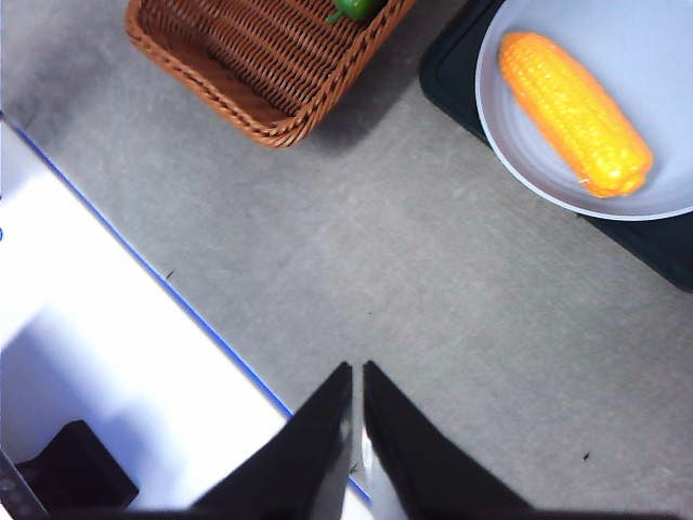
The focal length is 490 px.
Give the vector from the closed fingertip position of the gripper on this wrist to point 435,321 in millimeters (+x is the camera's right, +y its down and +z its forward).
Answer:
(59, 17, 240)

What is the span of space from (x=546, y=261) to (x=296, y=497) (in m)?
0.32

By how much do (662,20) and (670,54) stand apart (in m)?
0.03

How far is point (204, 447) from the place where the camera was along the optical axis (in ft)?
1.28

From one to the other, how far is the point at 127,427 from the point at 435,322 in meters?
0.27

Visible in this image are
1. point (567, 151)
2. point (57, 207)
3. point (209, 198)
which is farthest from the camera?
point (57, 207)

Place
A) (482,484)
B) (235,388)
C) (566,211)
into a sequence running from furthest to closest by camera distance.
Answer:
(235,388) → (566,211) → (482,484)

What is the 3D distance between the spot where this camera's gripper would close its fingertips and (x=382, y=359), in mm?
250

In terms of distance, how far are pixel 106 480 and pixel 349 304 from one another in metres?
0.24

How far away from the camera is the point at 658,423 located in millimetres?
321

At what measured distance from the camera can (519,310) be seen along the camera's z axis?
350 millimetres

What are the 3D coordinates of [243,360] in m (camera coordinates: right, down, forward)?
(-0.090, 0.082, 0.393)

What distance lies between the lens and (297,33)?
408mm

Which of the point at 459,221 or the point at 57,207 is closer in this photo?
the point at 459,221

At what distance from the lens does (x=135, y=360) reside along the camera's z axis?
1.358 ft

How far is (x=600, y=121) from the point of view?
305 mm

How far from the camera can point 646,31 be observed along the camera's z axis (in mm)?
348

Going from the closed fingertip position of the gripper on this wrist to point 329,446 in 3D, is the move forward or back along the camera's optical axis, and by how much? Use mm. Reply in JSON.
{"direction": "back", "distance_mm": 43}

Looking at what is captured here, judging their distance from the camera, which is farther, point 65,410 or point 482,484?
point 65,410

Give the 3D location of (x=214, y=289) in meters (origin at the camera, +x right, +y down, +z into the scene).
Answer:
(-0.117, 0.026, 0.408)

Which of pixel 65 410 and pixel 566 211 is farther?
pixel 65 410

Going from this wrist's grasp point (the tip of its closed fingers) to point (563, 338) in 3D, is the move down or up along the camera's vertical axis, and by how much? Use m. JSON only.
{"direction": "down", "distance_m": 0.026}

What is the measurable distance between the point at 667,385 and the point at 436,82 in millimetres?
269

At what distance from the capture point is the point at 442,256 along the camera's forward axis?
1.207ft

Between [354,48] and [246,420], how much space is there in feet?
0.95

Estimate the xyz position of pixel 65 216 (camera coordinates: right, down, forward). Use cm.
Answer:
(-26.6, -3.9, 45.1)

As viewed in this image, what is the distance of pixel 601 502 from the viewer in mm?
323
